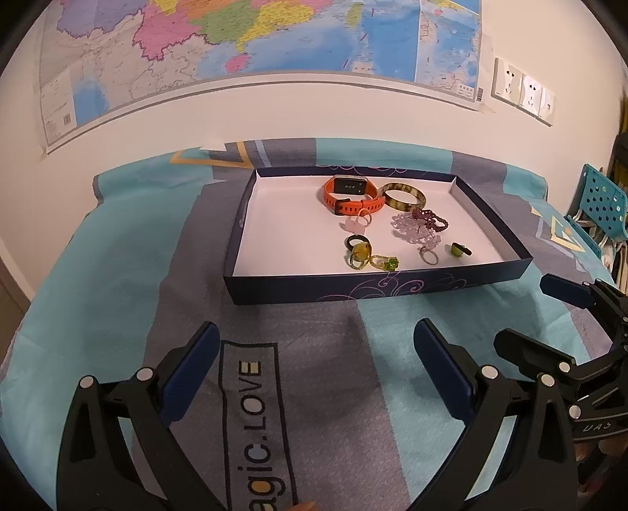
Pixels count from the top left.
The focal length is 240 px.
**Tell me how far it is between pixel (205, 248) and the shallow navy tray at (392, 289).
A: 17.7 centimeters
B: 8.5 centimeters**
A

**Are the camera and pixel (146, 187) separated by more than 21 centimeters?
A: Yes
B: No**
A

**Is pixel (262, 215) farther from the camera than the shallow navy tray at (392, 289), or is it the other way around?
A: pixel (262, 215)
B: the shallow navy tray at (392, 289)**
A

